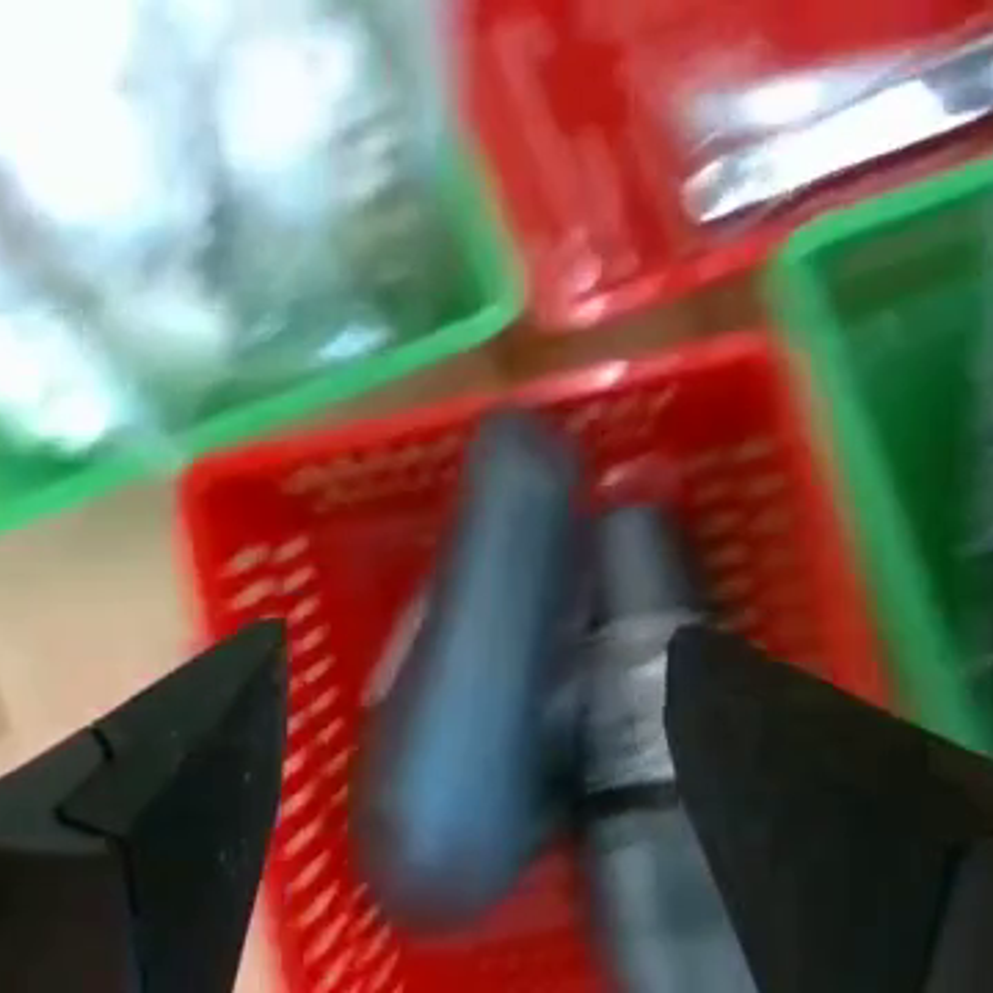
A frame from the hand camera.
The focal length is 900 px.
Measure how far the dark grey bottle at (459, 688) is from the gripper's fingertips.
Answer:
4.3 cm.
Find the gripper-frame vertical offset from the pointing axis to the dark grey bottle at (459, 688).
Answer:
Down: 2.6 cm.
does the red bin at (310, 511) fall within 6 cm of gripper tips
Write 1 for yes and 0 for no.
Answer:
0
